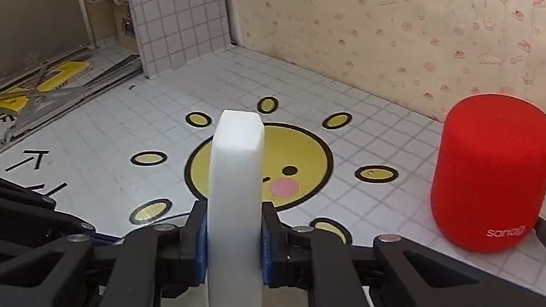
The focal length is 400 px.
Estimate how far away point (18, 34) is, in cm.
56.8
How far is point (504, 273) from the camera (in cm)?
19.0
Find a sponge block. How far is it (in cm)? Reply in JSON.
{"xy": [236, 195], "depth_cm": 10.9}
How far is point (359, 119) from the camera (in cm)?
36.3
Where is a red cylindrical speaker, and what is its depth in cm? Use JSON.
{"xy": [494, 173], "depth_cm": 17.9}
